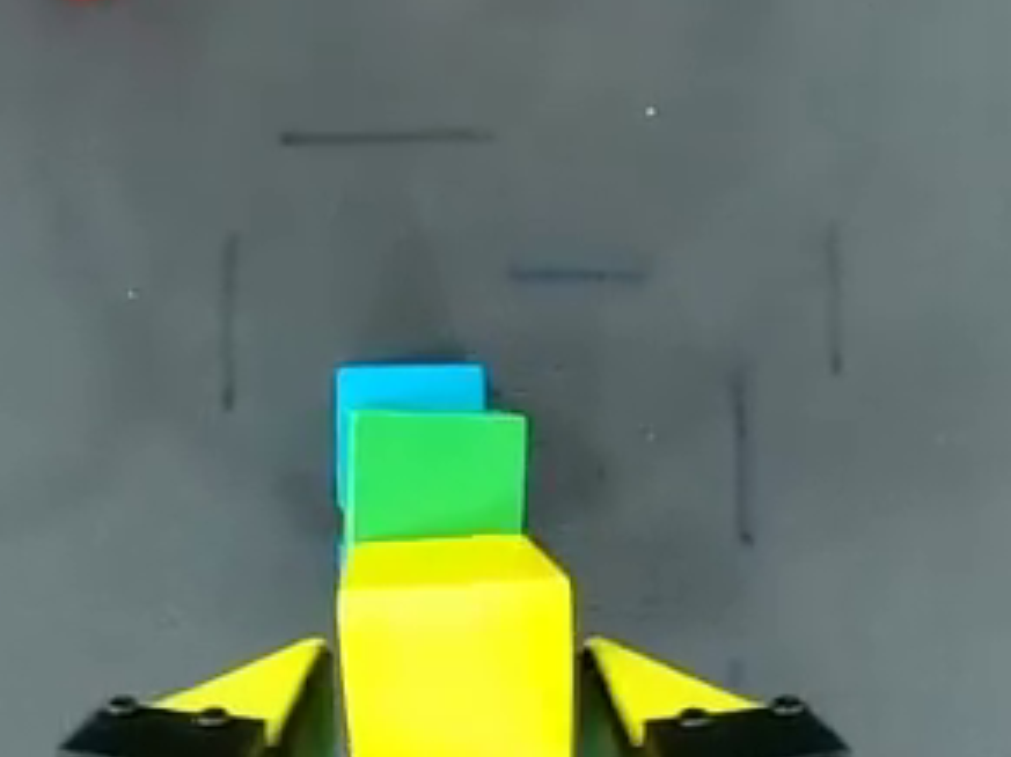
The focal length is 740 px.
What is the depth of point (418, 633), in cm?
9.1
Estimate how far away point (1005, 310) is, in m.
0.190
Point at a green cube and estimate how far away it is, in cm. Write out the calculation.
Position in the image: (432, 470)
Opposite edges: (349, 475), (522, 475)
Size in the image = 522 − 349 = 173 px
True size ≈ 2.8 cm
Depth = focal length × true size / size in the image = 740 × 2.8 / 173 = 12.0 cm
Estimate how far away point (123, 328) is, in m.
0.166
